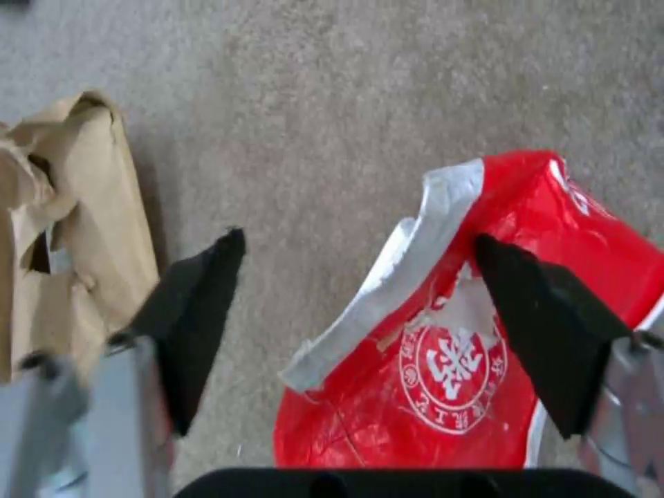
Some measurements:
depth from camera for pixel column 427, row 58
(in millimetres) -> 198 millimetres.
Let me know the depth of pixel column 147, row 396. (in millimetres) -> 67 millimetres.
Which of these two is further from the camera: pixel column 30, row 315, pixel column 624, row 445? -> Pixel column 30, row 315.
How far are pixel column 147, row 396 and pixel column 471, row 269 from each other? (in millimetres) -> 113 millimetres.
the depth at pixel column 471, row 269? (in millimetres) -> 131 millimetres.
